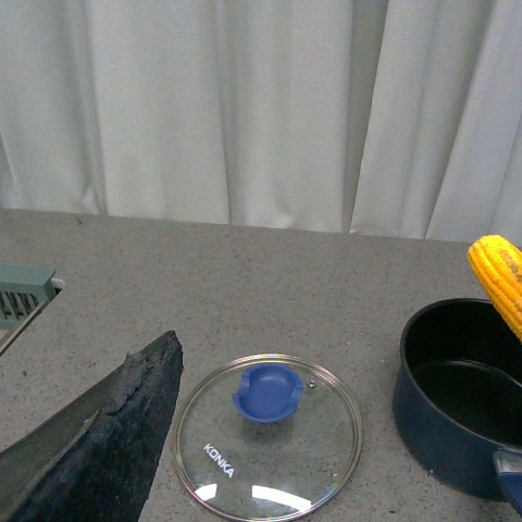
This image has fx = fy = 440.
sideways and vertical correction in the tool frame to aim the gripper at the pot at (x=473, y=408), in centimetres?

Move 14.2 cm to the right and 26.5 cm down.

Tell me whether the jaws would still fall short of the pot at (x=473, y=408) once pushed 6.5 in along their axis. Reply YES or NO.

YES

